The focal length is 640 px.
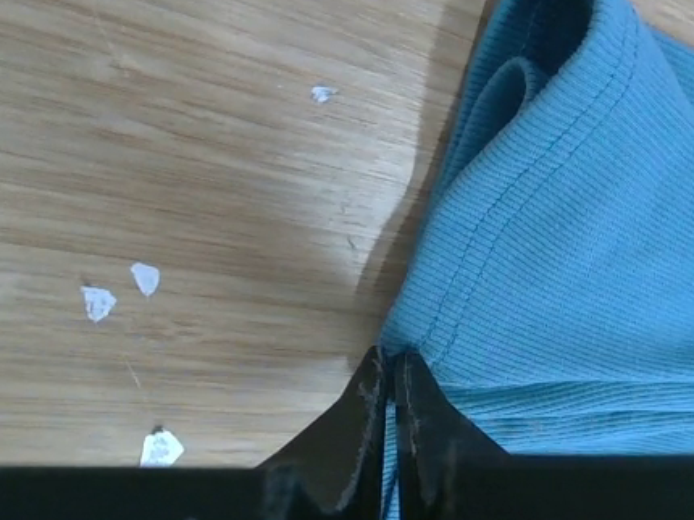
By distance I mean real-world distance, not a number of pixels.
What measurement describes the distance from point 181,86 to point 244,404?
0.072m

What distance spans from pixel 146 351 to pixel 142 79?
0.056m

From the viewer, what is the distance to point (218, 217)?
0.133 metres

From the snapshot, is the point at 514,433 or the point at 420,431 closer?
the point at 420,431

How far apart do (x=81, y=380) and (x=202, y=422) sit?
0.028 meters

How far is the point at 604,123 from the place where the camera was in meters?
0.133

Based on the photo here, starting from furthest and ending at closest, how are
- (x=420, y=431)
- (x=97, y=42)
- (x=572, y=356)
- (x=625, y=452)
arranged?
1. (x=625, y=452)
2. (x=572, y=356)
3. (x=97, y=42)
4. (x=420, y=431)

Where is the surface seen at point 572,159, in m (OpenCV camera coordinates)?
(0.049, -0.022, 0.136)

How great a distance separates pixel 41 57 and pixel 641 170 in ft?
0.414

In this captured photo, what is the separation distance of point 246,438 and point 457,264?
0.216 ft

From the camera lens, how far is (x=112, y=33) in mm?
116

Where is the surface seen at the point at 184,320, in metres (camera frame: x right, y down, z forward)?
(-0.034, 0.013, 0.139)

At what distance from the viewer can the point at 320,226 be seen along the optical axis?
14.1 centimetres

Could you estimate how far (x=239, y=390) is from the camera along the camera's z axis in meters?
0.149

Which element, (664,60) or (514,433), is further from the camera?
(514,433)

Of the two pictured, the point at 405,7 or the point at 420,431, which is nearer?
the point at 420,431

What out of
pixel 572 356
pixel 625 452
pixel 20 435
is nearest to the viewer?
pixel 20 435

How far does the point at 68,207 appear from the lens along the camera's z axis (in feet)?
0.406

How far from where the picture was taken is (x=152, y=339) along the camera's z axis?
0.138 meters

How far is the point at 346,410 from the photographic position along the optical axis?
10.5 centimetres

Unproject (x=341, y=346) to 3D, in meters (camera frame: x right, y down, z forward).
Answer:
(-0.001, 0.021, 0.153)

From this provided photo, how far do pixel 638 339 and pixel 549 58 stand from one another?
82 mm

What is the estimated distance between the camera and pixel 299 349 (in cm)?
15.0
